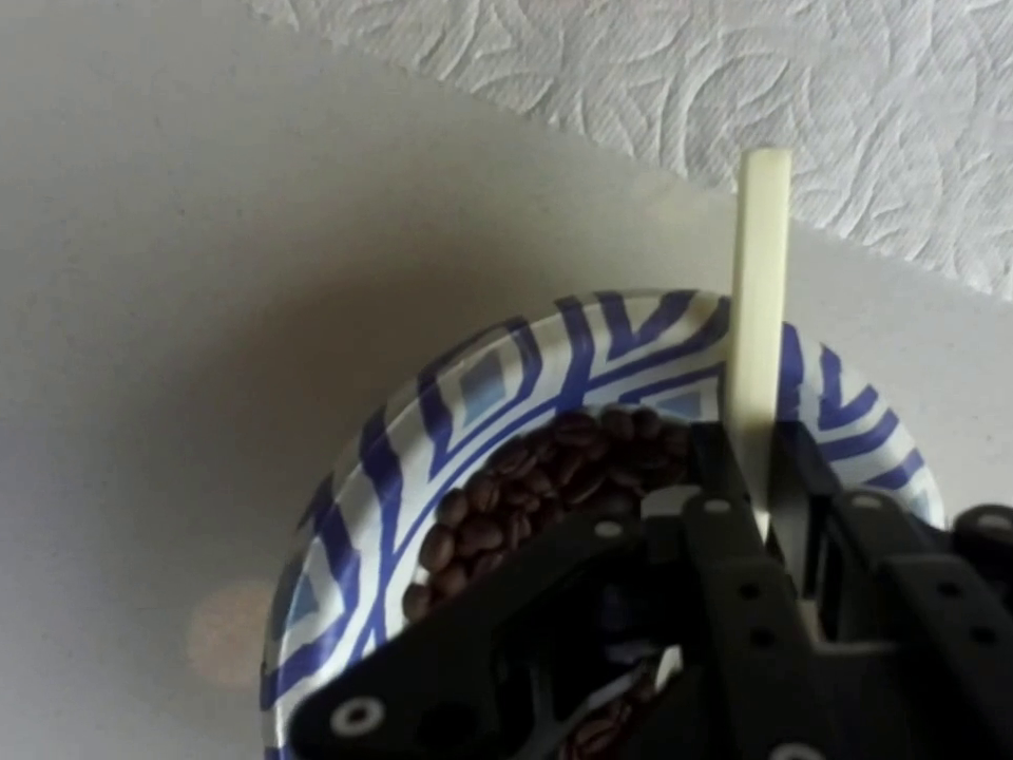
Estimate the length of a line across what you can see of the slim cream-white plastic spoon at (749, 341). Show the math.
Actual span ~ 1.0 cm
Edge pixels: (730, 340), (781, 344)
Span in pixels = sqrt((781 - 730)**2 + (344 - 340)**2) = 51 px
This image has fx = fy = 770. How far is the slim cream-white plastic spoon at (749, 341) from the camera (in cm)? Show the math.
Depth = focal length * actual span / span in pixels = 770 * 1.0 / 51 = 15.1 cm
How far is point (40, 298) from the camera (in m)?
0.16
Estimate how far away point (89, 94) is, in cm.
15.9
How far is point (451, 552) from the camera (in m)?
0.17
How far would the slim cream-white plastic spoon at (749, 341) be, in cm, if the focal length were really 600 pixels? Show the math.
Depth = focal length * actual span / span in pixels = 600 * 1.0 / 51 = 11.8 cm
